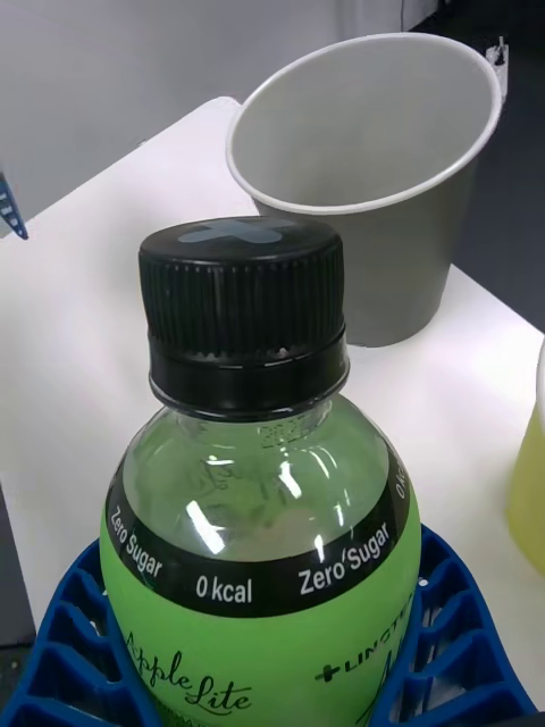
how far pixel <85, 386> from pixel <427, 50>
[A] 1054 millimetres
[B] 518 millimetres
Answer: B
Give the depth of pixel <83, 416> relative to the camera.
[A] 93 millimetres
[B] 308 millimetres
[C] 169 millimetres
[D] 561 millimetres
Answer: D
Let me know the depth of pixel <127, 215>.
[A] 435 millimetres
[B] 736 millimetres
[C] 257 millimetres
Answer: B
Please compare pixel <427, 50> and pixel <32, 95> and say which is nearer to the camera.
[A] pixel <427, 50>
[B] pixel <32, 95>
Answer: A
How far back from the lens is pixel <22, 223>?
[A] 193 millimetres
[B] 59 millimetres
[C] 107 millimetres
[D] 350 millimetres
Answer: D
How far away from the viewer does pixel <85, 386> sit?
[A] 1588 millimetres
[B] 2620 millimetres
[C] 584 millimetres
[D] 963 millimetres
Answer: C
